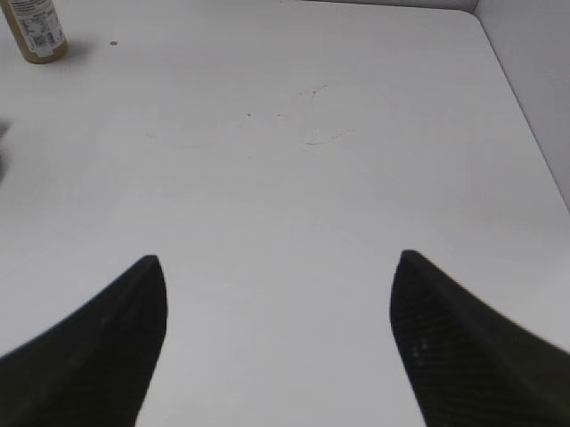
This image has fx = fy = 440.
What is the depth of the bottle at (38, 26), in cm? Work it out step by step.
Physical size ≈ 5.1 cm
Endpoints: (14, 35), (58, 19)
Size in the image = √((58 - 14)² + (35 - 19)²) = 47 px
Distance = focal length × physical size / size in the image = 440 × 5.1 / 47 = 47.7 cm
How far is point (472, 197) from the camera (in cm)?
41.8
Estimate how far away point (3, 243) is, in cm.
36.1
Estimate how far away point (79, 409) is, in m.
0.07
